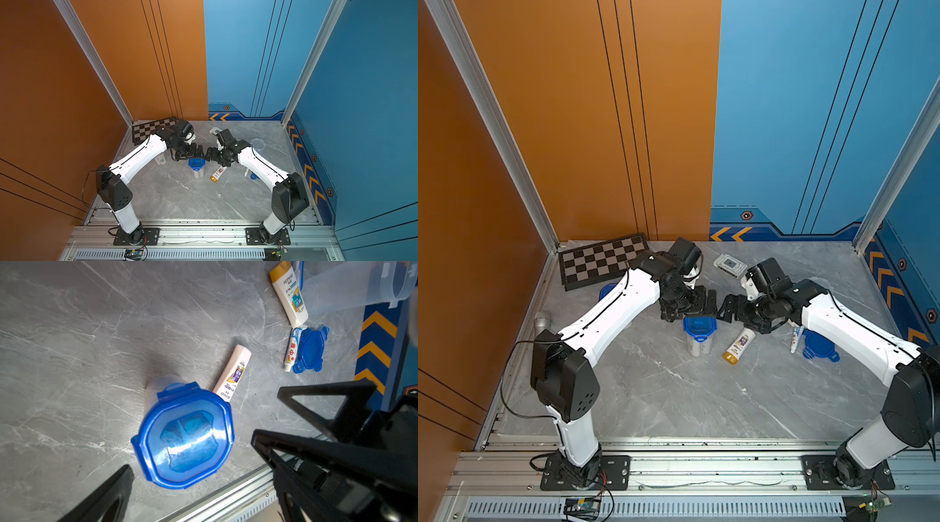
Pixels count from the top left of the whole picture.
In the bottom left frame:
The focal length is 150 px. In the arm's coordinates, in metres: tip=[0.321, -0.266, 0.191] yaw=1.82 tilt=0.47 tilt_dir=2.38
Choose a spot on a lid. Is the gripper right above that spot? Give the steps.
Lid: at (185, 434)
Spot straight below the gripper: (191, 448)
Gap right in the picture ≈ -0.004 m
Gap up in the picture ≈ 0.012 m
Picture right, in the arm's axes = (cos(yaw), sin(yaw)) = (cos(1.82), sin(1.82)) = (-0.247, 0.969)
Picture up, in the arm's axes = (-sin(yaw), cos(yaw)) = (-0.969, -0.247)
Move = gap right × picture right + gap up × picture up = -0.004 × (-0.247, 0.969) + 0.012 × (-0.969, -0.247) = (-0.011, -0.007) m
New position = tip + move = (0.321, -0.266) + (-0.011, -0.007) = (0.310, -0.273) m
Length of the move = √((-0.011)² + (-0.007)²) = 0.013 m
Lined up (within 0.02 m)? 0.013 < 0.02, so yes
